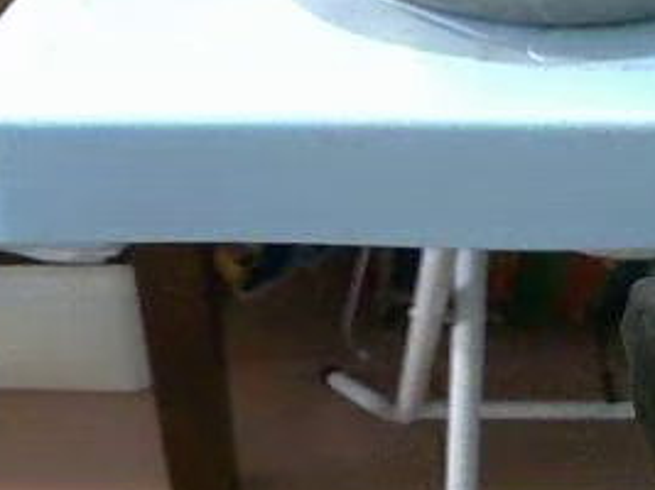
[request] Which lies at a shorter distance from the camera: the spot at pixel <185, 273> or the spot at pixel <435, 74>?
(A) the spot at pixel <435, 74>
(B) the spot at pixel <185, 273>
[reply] (A)
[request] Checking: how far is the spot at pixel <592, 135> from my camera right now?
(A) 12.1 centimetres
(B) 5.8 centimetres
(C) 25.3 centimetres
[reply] (C)
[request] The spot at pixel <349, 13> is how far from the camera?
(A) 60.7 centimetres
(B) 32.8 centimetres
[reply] (B)
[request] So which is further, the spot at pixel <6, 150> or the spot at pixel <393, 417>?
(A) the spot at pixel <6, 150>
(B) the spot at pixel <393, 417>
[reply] (B)
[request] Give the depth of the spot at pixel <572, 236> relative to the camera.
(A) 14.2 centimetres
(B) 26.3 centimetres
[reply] (B)
